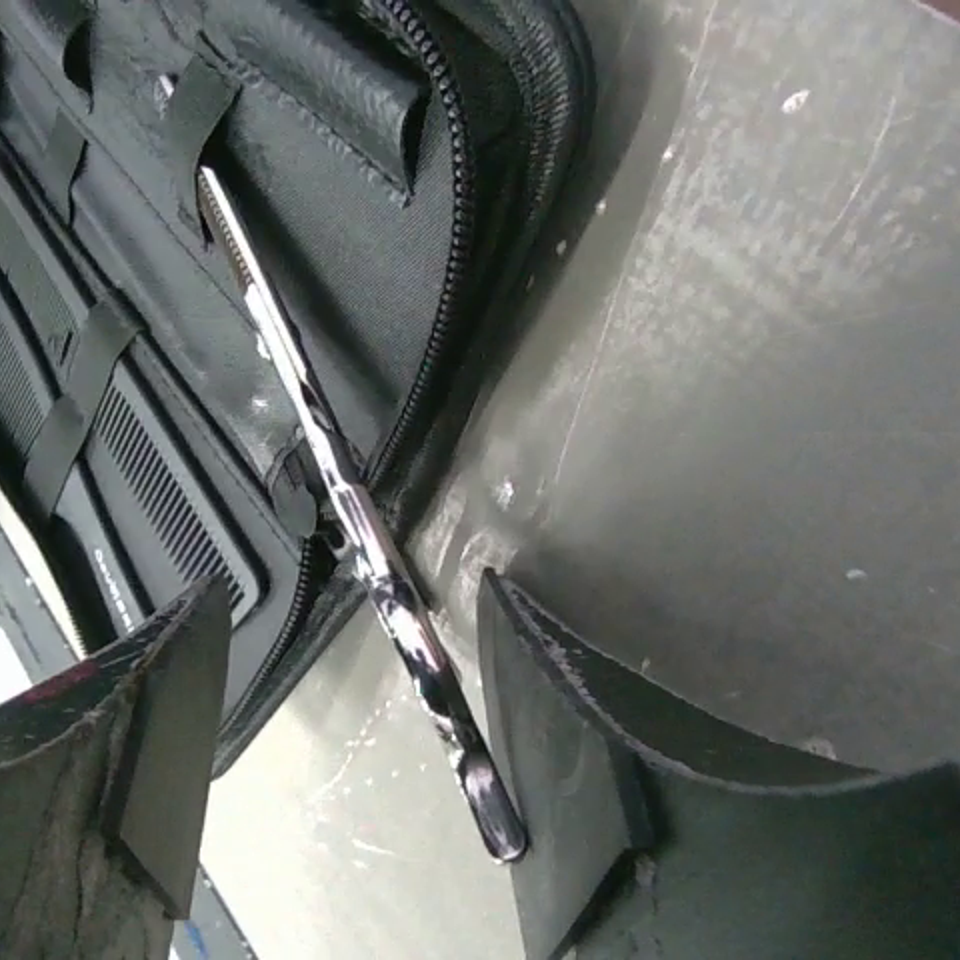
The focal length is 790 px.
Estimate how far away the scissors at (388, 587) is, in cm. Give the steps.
Real size ≈ 14.2 cm
Endpoints: (198, 185), (517, 858)
Size in pixels = √((517 − 198)² + (858 − 185)²) = 745 px
Distance from the camera = focal length × real size / size in pixels = 790 × 14.2 / 745 = 15.1 cm
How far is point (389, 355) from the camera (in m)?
0.14
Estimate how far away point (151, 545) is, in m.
0.23
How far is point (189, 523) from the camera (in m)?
0.21
